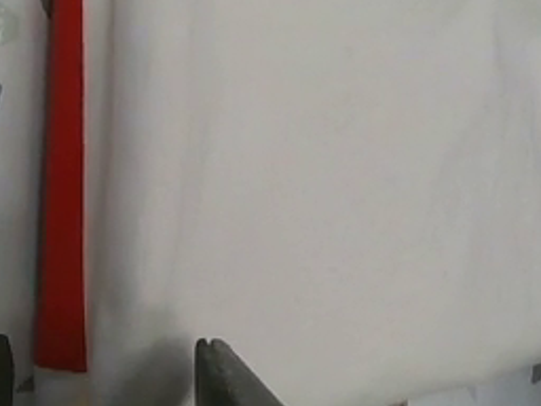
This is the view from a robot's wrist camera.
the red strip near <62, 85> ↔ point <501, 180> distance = 15 centimetres
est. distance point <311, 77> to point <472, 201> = 8 centimetres
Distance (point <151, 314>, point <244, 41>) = 6 centimetres
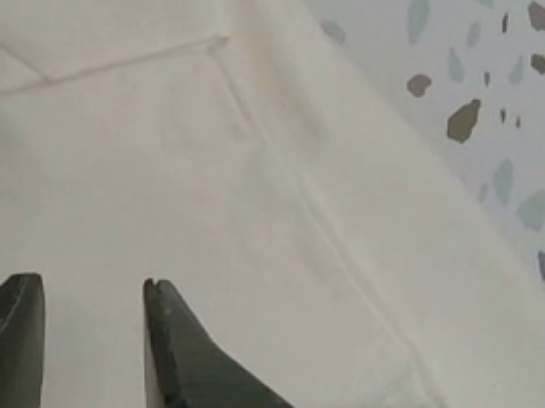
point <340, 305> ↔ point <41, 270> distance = 12 centimetres
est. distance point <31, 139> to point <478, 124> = 20 centimetres
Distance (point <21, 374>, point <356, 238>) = 20 centimetres
